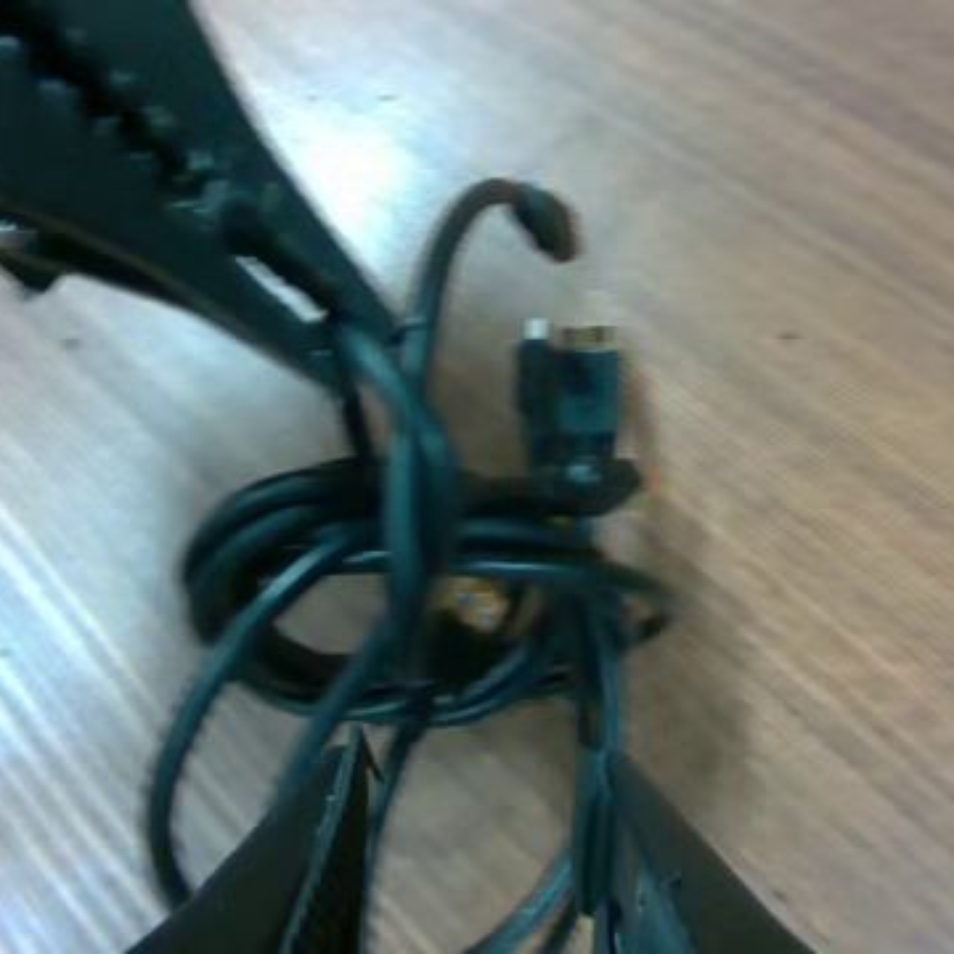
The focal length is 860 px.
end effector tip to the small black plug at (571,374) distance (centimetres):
16.6
